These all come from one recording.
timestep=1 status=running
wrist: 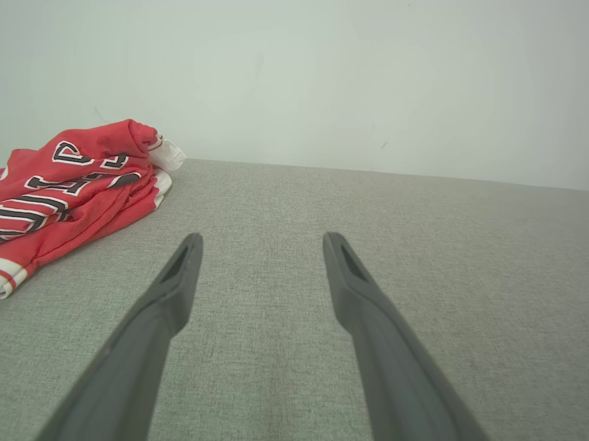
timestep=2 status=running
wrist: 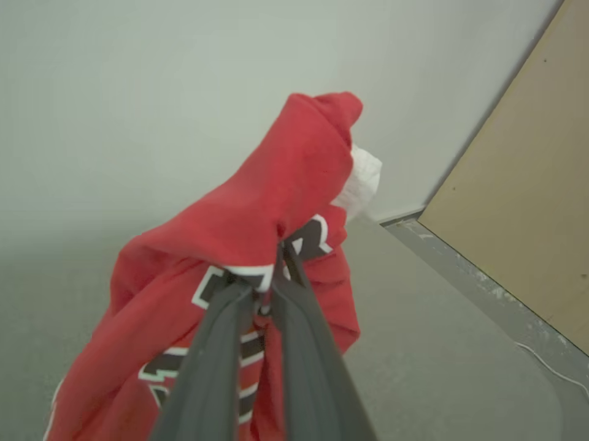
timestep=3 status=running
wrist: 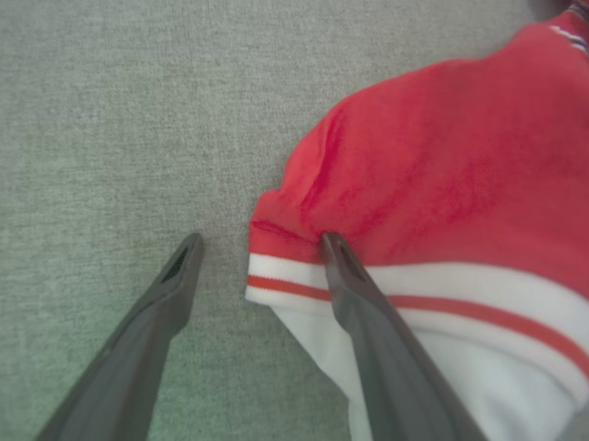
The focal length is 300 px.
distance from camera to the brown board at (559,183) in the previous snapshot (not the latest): 106 cm
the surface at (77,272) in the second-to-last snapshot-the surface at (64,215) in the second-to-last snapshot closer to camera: The surface at (77,272) in the second-to-last snapshot
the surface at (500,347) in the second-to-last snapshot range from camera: 49 cm
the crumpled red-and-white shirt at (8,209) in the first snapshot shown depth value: 21 cm
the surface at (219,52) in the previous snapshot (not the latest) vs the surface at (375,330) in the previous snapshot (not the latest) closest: The surface at (375,330) in the previous snapshot (not the latest)
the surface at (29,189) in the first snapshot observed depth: 23 cm
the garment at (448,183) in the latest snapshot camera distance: 11 cm
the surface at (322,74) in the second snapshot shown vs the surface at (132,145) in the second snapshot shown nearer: The surface at (132,145) in the second snapshot shown
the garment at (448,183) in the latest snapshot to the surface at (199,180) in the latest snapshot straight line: 9 cm
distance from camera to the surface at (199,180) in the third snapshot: 11 cm
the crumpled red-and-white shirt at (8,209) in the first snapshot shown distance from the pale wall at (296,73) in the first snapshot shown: 52 cm
